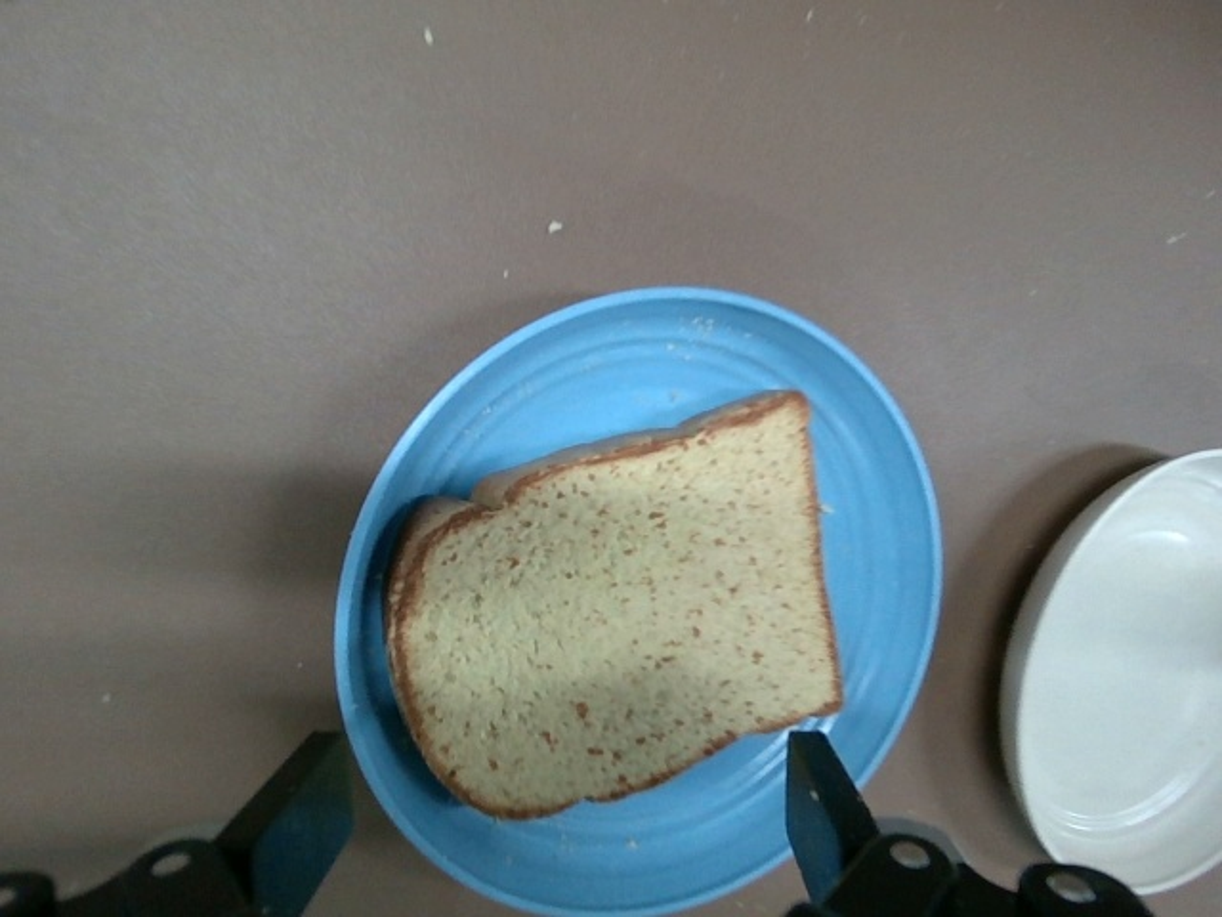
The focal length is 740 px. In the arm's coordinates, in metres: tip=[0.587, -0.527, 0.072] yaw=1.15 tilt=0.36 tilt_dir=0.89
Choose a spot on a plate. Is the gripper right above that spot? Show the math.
Plate: at (631, 354)
Going straight down, the gripper lands at: (522, 659)
Gap right in the picture ≈ 0.041 m
Gap up in the picture ≈ 0.084 m
Picture right, in the arm's axes = (cos(yaw), sin(yaw)) = (cos(1.15), sin(1.15)) = (0.408, 0.913)
Picture up, in the arm's axes = (-sin(yaw), cos(yaw)) = (-0.913, 0.408)
Move = gap right · picture right + gap up · picture up = 0.041 · (0.408, 0.913) + 0.084 · (-0.913, 0.408) = (-0.060, 0.072) m
Target = tip + move = (0.587, -0.527) + (-0.060, 0.072) = (0.527, -0.455) m
Length of the move = √((-0.060)² + 0.072²) = 0.094 m
Lined up (within 0.02 m)? 0.094 ≥ 0.02, so no
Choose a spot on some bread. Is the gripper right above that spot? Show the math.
Bread: at (621, 602)
Going straight down, the gripper lands at: (522, 659)
Gap right in the picture ≈ 0.029 m
Gap up in the picture ≈ 0.013 m
Picture right, in the arm's axes = (cos(yaw), sin(yaw)) = (cos(1.15), sin(1.15)) = (0.408, 0.913)
Picture up, in the arm's axes = (-sin(yaw), cos(yaw)) = (-0.913, 0.408)
Move = gap right · picture right + gap up · picture up = 0.029 · (0.408, 0.913) + 0.013 · (-0.913, 0.408) = (0.000, 0.032) m
Target = tip + move = (0.587, -0.527) + (0.000, 0.032) = (0.587, -0.495) m
Length of the move = √(0.000² + 0.032²) = 0.032 m
Lined up (within 0.02 m)? 0.032 ≥ 0.02, so no
